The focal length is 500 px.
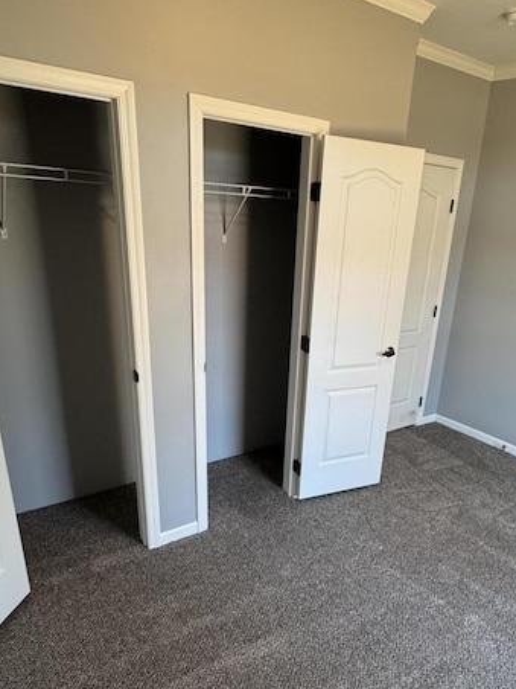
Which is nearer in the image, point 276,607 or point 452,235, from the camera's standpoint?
point 276,607

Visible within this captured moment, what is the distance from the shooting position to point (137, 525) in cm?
277

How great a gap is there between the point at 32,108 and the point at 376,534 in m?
2.76

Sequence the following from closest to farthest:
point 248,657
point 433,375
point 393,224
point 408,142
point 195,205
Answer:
point 248,657 → point 195,205 → point 393,224 → point 408,142 → point 433,375

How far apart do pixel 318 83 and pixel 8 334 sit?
6.51ft

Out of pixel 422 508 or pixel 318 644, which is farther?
pixel 422 508

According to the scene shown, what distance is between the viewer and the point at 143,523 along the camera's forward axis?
256cm

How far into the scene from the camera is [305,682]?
1.77 m

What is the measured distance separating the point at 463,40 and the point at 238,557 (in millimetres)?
3332

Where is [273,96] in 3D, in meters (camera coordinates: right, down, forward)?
(0.10, -1.08, 2.48)

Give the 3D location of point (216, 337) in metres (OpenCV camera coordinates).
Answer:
(-0.24, 0.00, 3.38)

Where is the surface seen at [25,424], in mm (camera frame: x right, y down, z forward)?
(-1258, 482, 2879)

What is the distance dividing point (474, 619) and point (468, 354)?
2431mm

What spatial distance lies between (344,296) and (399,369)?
4.81 feet

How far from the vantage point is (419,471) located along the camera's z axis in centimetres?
343

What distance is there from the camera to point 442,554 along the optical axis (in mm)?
2511

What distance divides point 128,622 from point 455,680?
4.66 feet

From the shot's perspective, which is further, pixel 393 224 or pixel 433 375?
pixel 433 375

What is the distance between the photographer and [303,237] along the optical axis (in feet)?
9.06

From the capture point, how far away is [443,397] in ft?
14.0

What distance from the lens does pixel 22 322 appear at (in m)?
2.80

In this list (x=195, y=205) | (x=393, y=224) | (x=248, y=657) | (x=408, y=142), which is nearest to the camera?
(x=248, y=657)

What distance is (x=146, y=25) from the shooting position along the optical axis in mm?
2175
